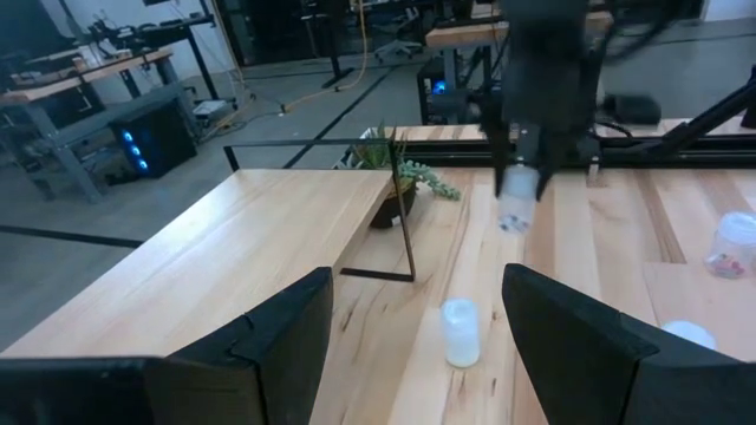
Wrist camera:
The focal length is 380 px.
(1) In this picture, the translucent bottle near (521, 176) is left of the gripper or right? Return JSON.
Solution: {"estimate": "right"}
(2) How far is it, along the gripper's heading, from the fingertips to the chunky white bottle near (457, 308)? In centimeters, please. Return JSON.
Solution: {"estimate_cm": 19.3}
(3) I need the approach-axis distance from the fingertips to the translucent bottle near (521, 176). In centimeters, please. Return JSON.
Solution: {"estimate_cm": 24.6}
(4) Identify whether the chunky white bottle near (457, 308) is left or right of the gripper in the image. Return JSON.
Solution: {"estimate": "right"}
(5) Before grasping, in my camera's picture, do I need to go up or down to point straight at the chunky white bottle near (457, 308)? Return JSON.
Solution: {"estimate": "down"}
